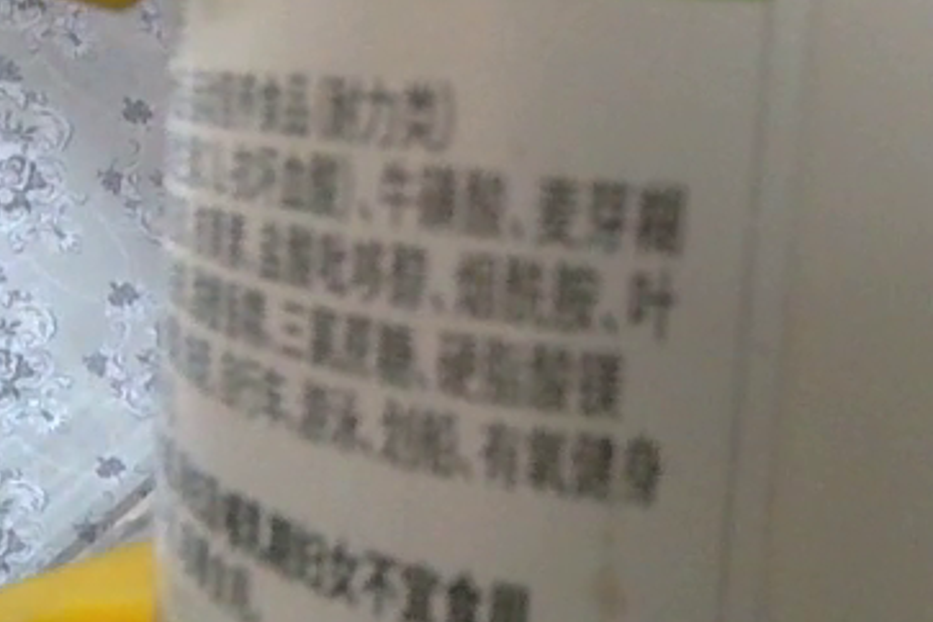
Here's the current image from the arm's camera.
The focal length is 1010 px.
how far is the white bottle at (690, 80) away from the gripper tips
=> ~6.4 cm
